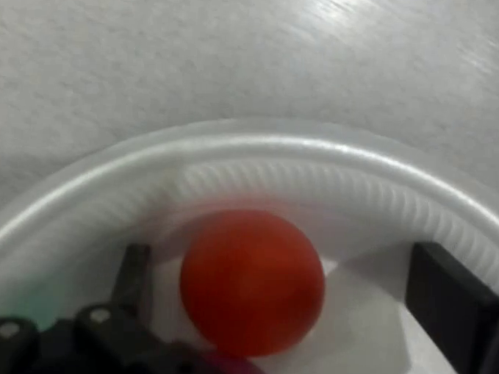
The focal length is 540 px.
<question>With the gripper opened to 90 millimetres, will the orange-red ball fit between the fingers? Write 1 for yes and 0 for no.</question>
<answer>1</answer>
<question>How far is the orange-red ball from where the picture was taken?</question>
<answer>Estimated at 148 millimetres.</answer>
